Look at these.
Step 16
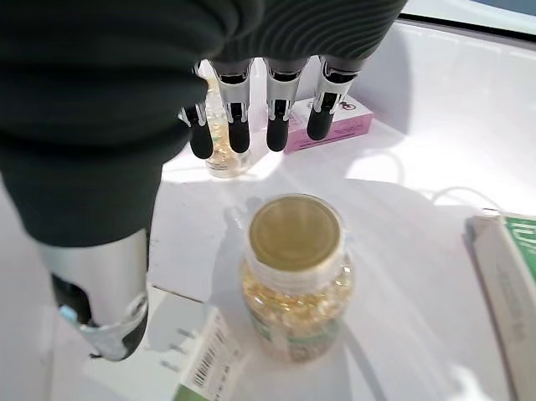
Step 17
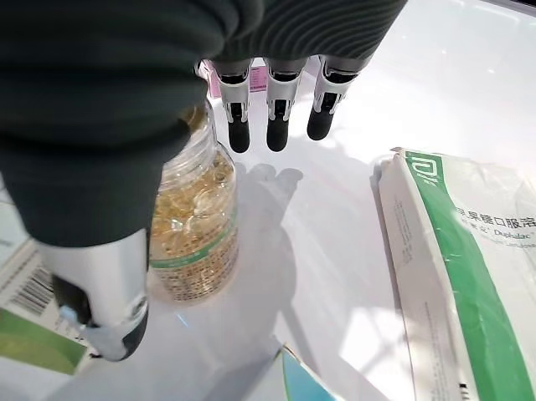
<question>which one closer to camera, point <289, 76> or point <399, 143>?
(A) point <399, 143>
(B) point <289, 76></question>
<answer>B</answer>
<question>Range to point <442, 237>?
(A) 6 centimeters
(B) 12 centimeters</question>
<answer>B</answer>
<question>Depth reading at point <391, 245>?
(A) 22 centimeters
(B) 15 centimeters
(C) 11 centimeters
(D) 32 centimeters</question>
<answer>B</answer>
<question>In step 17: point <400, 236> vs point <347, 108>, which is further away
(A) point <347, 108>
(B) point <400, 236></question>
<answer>A</answer>
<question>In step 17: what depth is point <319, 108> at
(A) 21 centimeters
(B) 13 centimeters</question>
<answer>B</answer>
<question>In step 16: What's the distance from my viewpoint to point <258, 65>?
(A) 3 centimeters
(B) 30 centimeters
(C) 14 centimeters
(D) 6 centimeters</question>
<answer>B</answer>
